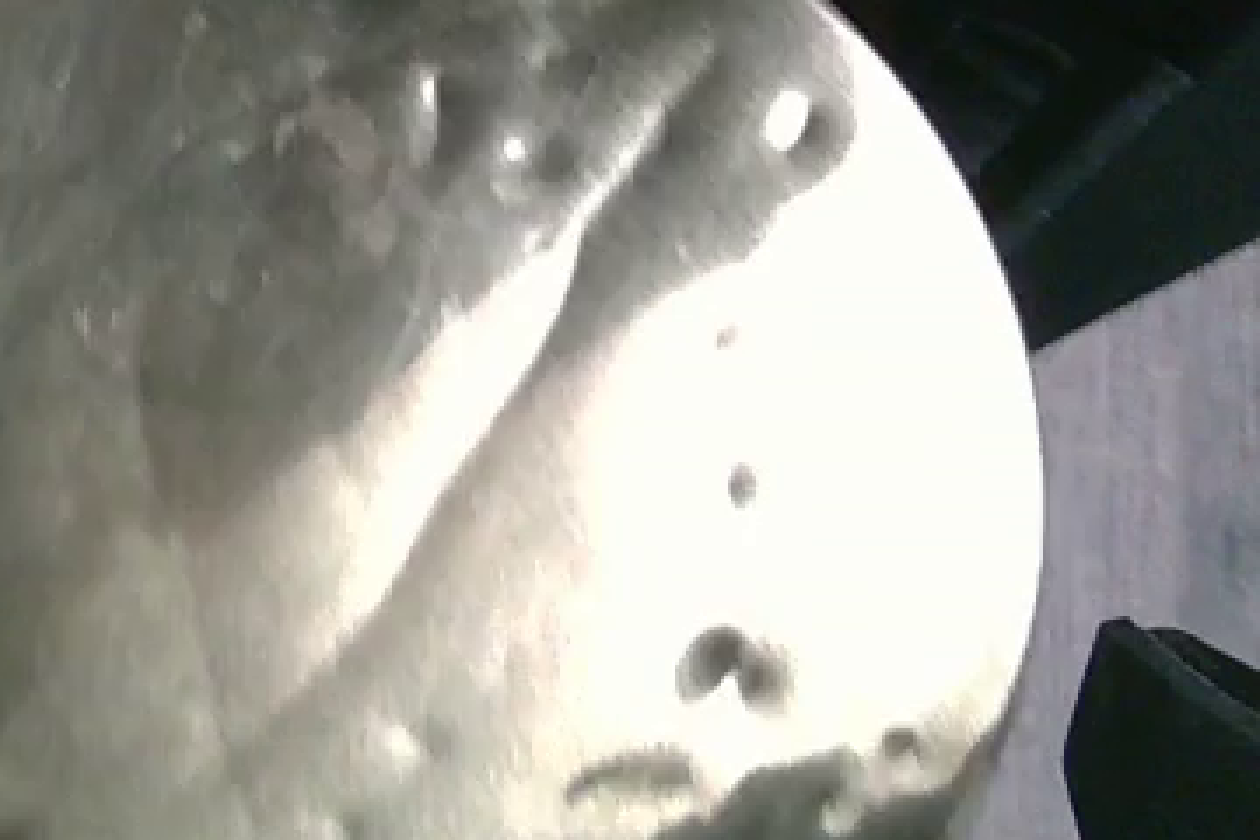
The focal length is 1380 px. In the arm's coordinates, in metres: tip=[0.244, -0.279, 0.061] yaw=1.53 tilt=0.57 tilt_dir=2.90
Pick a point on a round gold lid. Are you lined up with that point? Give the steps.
Round gold lid: pixel (355, 474)
Going straight down, the gripper lands at: (442, 721)
Gap right in the image ≈ -0.008 m
Gap up in the image ≈ 0.018 m
Image right, in the arm's axes = (cos(yaw), sin(yaw)) = (cos(1.53), sin(1.53)) = (0.041, 0.999)
Image up, in the arm's axes = (-sin(yaw), cos(yaw)) = (-0.999, 0.041)
Move = gap right × image right + gap up × image up = -0.008 × (0.041, 0.999) + 0.018 × (-0.999, 0.041) = (-0.018, -0.007) m
Target = tip + move = (0.244, -0.279) + (-0.018, -0.007) = (0.226, -0.286) m
Distance to move = √((-0.018)² + (-0.007)²) = 0.019 m
Lined up (within 0.02 m)? 0.019 < 0.02, so yes
